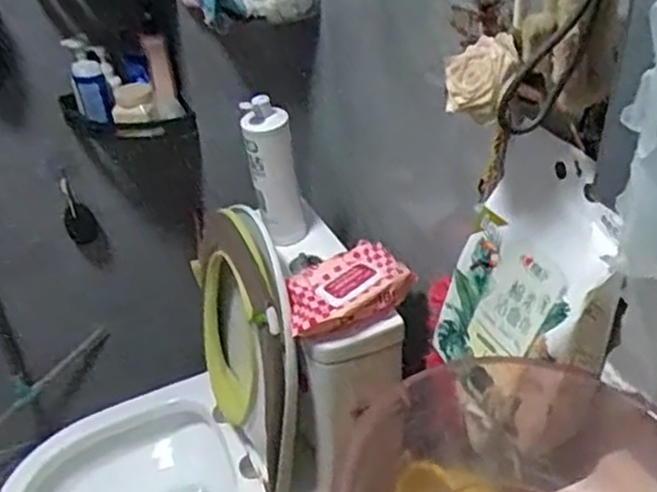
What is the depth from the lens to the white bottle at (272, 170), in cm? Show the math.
Edge pixels: (260, 94), (285, 246)
Real size parallel to the image plane ~ 25.7 cm
Size in the image = sqrt((285 - 260)**2 + (246 - 94)**2) = 154 px
Focal length ~ 700 px
Depth = focal length * real size / size in the image = 700 * 25.7 / 154 = 116.8 cm
